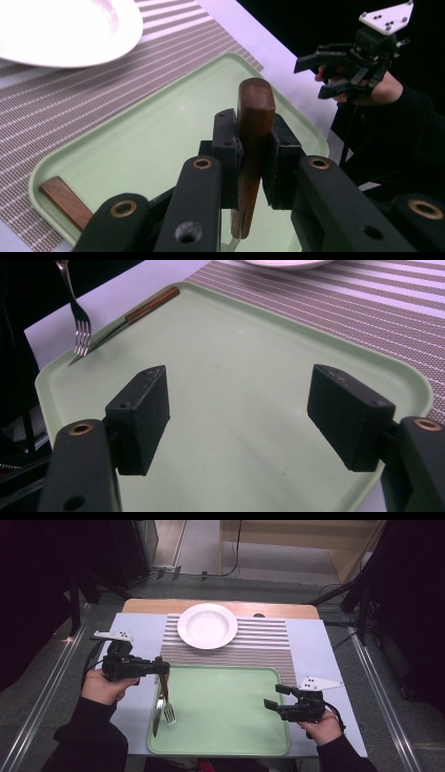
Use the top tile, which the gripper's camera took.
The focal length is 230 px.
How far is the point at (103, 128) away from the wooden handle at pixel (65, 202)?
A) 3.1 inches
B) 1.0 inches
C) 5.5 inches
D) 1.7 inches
A
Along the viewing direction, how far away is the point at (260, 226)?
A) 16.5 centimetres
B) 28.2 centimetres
B
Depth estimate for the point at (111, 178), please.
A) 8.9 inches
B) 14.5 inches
A
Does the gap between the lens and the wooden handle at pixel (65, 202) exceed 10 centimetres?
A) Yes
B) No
A
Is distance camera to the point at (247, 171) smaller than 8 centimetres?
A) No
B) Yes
A
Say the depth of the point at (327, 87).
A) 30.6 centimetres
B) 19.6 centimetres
A
